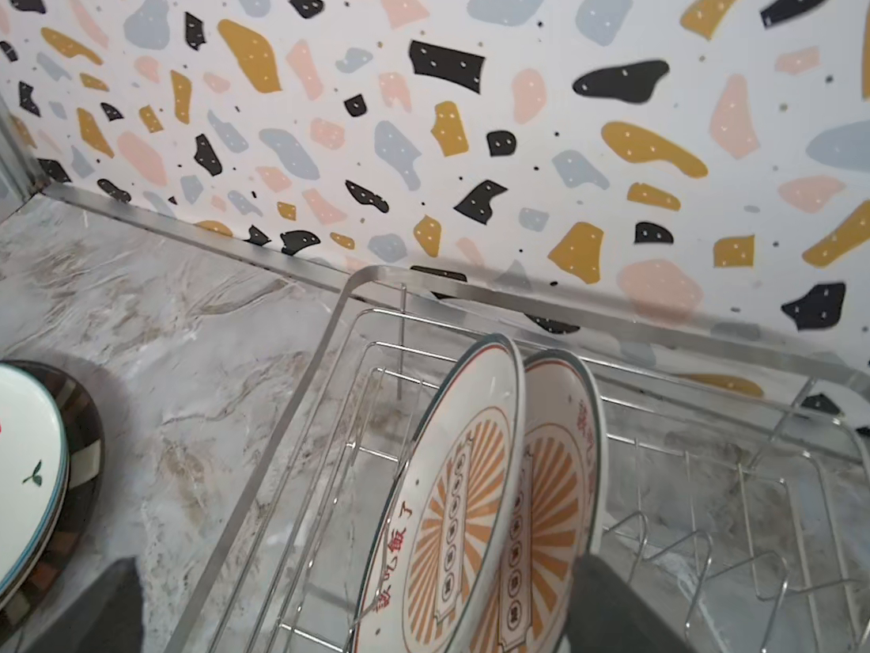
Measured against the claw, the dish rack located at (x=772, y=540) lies right.
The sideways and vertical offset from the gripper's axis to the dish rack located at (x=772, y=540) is 26 cm to the right and 20 cm down.
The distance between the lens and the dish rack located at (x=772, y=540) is 34 cm.
